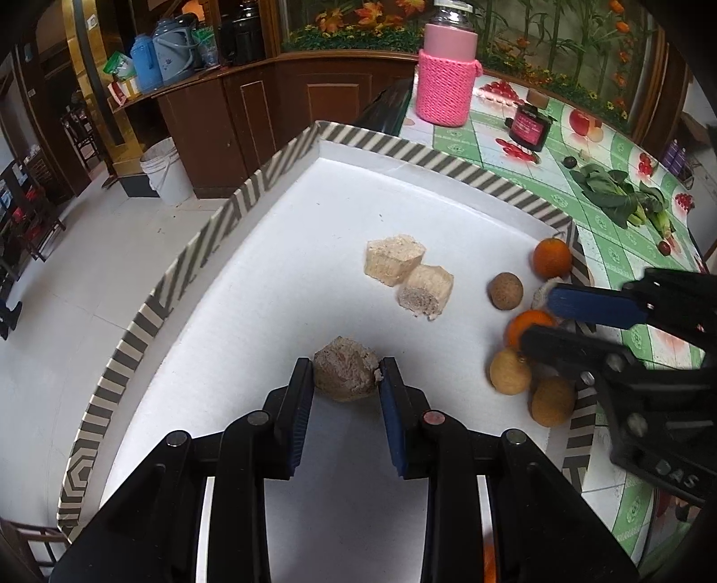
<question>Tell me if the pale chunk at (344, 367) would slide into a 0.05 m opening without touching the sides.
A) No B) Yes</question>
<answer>B)</answer>
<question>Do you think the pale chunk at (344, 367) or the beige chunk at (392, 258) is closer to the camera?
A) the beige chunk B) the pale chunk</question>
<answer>B)</answer>
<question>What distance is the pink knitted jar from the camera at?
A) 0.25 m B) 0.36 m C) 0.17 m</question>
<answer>A)</answer>
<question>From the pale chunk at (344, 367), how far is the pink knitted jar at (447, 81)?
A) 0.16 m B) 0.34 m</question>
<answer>B)</answer>
